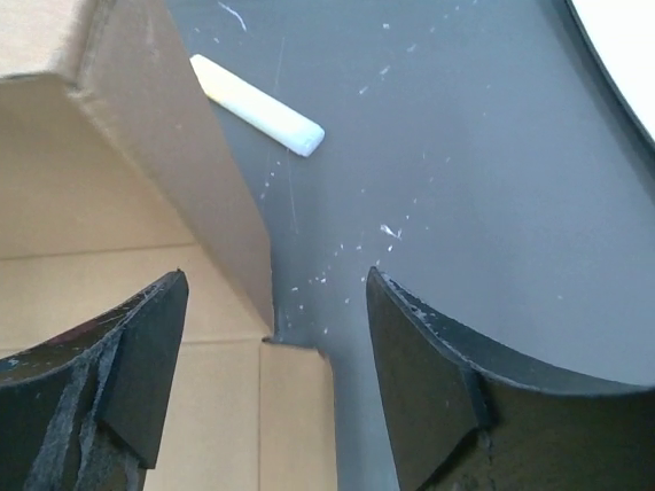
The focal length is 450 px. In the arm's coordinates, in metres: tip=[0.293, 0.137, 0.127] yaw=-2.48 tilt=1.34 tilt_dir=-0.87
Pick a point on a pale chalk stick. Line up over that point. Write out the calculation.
Pale chalk stick: pixel (256, 104)
Where the gripper would land: (313, 345)
Offset right in the image ≈ -0.031 m
Offset up in the image ≈ 0.155 m
Image right, in the arm's axes = (cos(yaw), sin(yaw)) = (cos(-2.48), sin(-2.48)) = (-0.789, -0.614)
Image up, in the arm's axes = (-sin(yaw), cos(yaw)) = (0.614, -0.789)
Move = offset right × image right + offset up × image up = -0.031 × (-0.789, -0.614) + 0.155 × (0.614, -0.789) = (0.120, -0.103) m
Target = tip + move = (0.293, 0.137) + (0.120, -0.103) = (0.413, 0.034) m
Length of the move = √(0.120² + (-0.103)²) = 0.158 m
Lined up before moving (within 0.02 m)? 0.158 ≥ 0.02, so no
